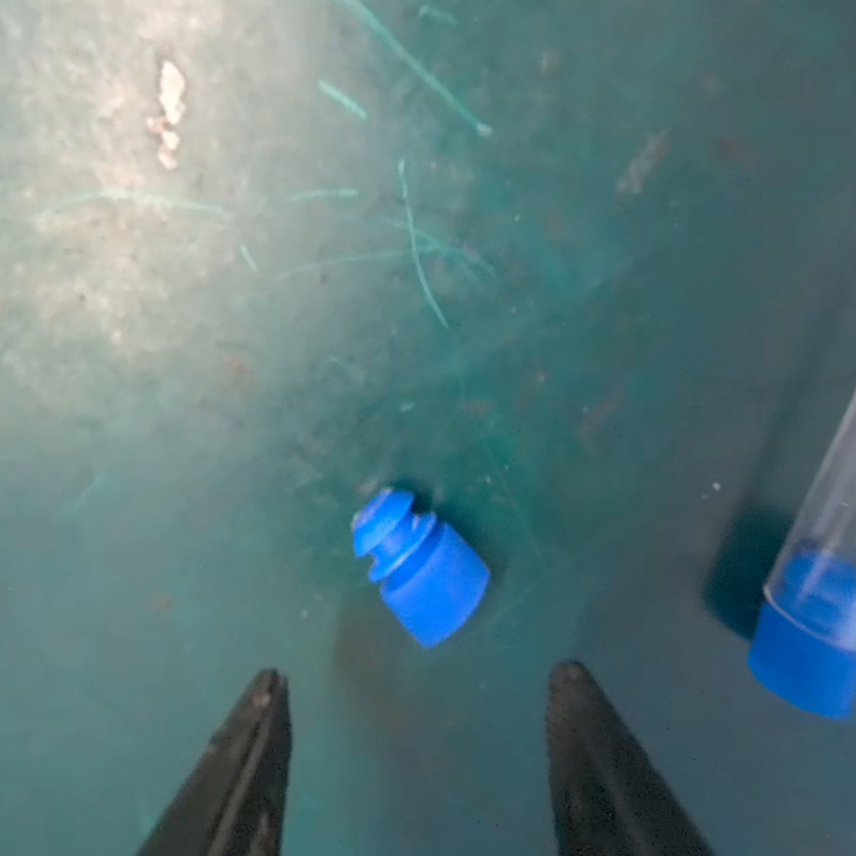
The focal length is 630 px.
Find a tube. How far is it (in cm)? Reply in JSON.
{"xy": [799, 636], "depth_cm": 10.3}
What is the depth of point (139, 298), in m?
0.10
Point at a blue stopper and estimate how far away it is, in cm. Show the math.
Position in the image: (432, 578)
Edges: (366, 506), (466, 620)
Size in pixels = √((466 − 366)² + (620 − 506)²) = 152 px
Physical size ≈ 2.5 cm
Distance from the camera = focal length × physical size / size in pixels = 630 × 2.5 / 152 = 10.4 cm
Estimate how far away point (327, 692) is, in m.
0.12
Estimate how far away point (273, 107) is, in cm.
9.4
